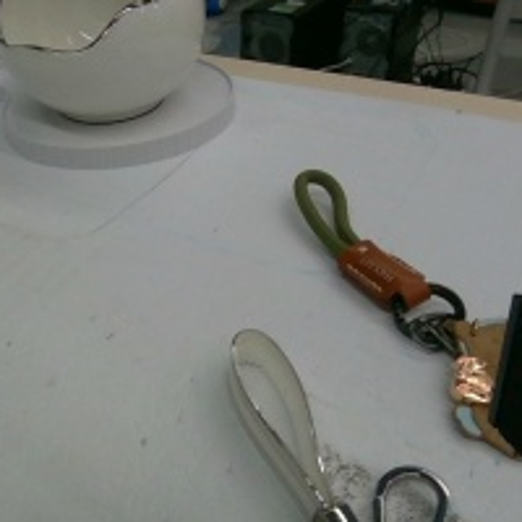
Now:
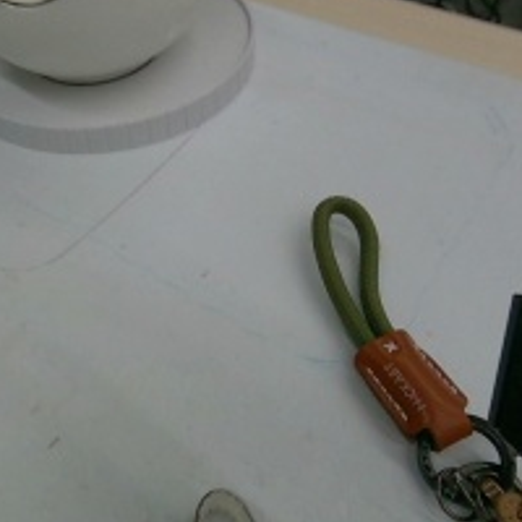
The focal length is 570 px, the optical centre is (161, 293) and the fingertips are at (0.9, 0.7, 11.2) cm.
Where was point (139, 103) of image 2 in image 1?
[152, 130]
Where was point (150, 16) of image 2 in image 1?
[158, 67]
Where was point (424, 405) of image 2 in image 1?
[392, 277]
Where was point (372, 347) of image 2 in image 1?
[349, 252]
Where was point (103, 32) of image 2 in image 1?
[125, 73]
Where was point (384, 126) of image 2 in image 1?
[341, 137]
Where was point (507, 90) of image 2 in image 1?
[428, 112]
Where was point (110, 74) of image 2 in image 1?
[128, 112]
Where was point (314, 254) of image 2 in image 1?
[297, 205]
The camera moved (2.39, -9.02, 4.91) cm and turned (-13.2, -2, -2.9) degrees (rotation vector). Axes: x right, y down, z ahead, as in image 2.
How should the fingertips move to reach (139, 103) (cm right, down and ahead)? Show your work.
Same point in image 1: (152, 130)
Lens distortion: small
Corrected for the turn = (152, 130) rotated by (13.2, 2, 2.9) degrees = (185, -25)
Disparity in y = -25 - 103 = -128 px
Pixels from centre = -25 - 293 = -318 px
Depth = (focal length * move down - pixels from centre * move ahead) / disparity = (570 * (-9.02) - (-318) * 4.91) / (-128) = (-5141.4 - (-1561.38)) / (-128) = -3580.02 / (-128) = 28.0 cm
Right of the camera = (x - centre x) * depth / focal length = (139 - 161) * 28.0 / 570 = -1.1 cm
Down from the camera = (y - centre y) * depth / focal length = (103 - 293) * 28.0 / 570 = -9.3 cm
From the fingertips = (right, down, depth) - fingertips = (-1.1, -9.3, 28.0) - (0.9, 0.7, 11.2) = (-2.0, -10.0, 16.8) cm
Between the fingers? no
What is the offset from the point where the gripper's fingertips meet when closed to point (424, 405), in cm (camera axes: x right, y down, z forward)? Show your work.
Same point in image 1: (392, 277)
Lens distortion: small
Corrected for the turn = (392, 277) rotated by (13.2, 2, 2.9) degrees = (427, 154)
Disparity in y = 154 - 405 = -251 px
Pixels from centre = 154 - 293 = -139 px
Depth = (focal length * move down - pixels from centre * move ahead) / disparity = (570 * (-9.02) - (-139) * 4.91) / (-251) = (-5141.4 - (-682.49)) / (-251) = -4458.91 / (-251) = 17.8 cm
Right of the camera = (x - centre x) * depth / focal length = (424 - 161) * 17.8 / 570 = 8.2 cm
Down from the camera = (y - centre y) * depth / focal length = (405 - 293) * 17.8 / 570 = 3.5 cm
From the fingertips = (right, down, depth) - fingertips = (8.2, 3.5, 17.8) - (0.9, 0.7, 11.2) = (7.3, 2.8, 6.6) cm
Between the fingers? no
